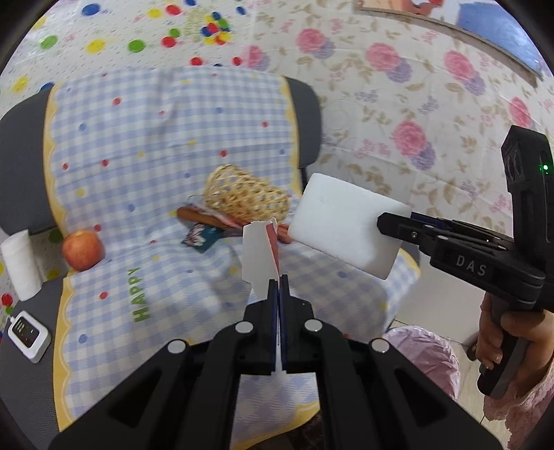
[request] What's the range from the camera to the point at x=320, y=131, in inches? Round it. Number only.
[reply] 22
[request] In this picture, how far from the camera is the small dark wrapper seen at x=201, y=237, in inches? Round it. Number only.
[reply] 13
[request] Is the pink-lined trash bin seen at x=424, y=357 or is the point at x=144, y=152 the farther one from the camera?
[reply] pink-lined trash bin seen at x=424, y=357
[request] Which is at less depth: the woven basket seen at x=244, y=197 or the point at x=212, y=291?
[reply] point at x=212, y=291
[request] Compute the depth of the checked blue cloth seen at x=156, y=156 in camera coordinates. In inches, please. Round it. Number only.
[reply] 13
